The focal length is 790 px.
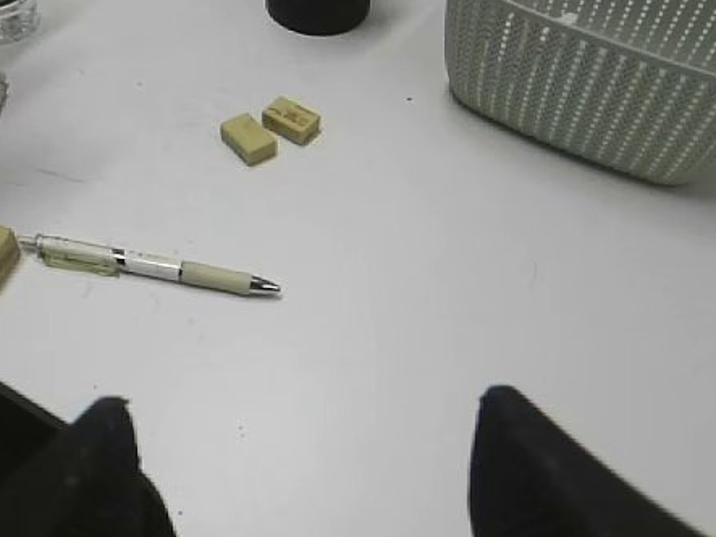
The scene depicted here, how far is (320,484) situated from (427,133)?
0.253 metres

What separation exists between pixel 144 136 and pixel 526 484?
0.440 meters

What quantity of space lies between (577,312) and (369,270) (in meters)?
0.115

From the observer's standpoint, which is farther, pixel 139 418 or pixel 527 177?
pixel 527 177

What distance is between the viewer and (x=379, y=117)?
0.527m

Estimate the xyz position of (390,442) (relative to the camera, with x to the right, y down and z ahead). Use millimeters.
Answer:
(15, 83, 378)

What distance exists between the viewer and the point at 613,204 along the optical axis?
19.42 inches

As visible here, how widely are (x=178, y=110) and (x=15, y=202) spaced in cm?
12.1

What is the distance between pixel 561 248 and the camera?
0.467m

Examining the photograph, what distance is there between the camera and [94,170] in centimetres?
47.3

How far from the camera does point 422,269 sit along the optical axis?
0.447 meters

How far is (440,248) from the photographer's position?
0.459 metres

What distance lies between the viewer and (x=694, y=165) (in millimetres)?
483

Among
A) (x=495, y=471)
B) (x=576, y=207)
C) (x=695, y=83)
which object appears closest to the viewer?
(x=495, y=471)

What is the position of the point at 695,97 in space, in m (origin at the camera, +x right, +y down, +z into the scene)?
(0.182, -0.092, 0.445)

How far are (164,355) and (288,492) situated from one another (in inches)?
3.81

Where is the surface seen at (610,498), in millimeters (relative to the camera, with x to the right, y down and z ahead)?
(27, 25, 88)

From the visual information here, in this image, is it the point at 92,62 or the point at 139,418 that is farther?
the point at 92,62

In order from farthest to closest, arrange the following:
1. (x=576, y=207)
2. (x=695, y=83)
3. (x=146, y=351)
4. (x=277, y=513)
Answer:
(x=576, y=207)
(x=695, y=83)
(x=146, y=351)
(x=277, y=513)

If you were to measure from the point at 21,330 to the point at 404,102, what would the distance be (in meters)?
0.284

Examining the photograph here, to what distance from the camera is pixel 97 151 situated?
19.03 inches

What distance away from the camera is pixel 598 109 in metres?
0.475

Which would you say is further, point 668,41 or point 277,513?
point 668,41
